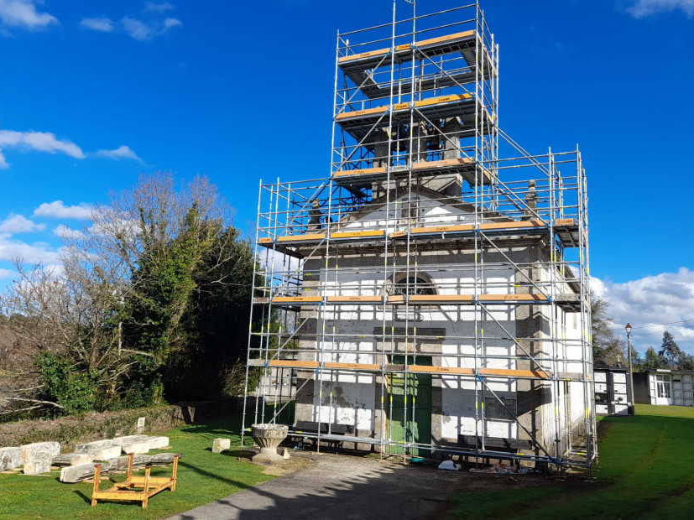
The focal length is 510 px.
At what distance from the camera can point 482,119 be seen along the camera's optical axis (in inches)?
705

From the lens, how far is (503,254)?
14.2m

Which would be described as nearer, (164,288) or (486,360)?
(486,360)

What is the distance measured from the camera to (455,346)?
15111mm

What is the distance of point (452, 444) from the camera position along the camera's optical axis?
48.1 feet

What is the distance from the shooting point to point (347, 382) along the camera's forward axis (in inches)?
640

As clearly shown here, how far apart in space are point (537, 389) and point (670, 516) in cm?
513

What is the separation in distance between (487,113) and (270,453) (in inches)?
526

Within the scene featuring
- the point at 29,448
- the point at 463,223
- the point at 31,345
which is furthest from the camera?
the point at 31,345

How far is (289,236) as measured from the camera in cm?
1741

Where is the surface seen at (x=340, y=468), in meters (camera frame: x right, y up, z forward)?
(-0.17, -5.50, 13.56)

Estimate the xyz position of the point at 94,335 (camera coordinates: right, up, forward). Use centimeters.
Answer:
(-926, -278, 1886)

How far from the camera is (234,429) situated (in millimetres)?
20275

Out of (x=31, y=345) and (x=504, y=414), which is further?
(x=31, y=345)

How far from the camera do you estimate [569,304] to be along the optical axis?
14254 millimetres

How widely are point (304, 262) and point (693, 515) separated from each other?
1234 centimetres

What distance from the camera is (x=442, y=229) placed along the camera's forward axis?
15.1 m

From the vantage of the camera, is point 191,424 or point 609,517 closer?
point 609,517

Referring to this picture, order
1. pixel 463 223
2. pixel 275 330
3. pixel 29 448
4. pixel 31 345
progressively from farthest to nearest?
1. pixel 275 330
2. pixel 31 345
3. pixel 463 223
4. pixel 29 448

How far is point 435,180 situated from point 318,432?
923 cm

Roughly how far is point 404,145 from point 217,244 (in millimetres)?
11181

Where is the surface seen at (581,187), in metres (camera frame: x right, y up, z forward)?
(7.00, 2.16, 15.29)

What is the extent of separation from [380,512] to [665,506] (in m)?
5.50
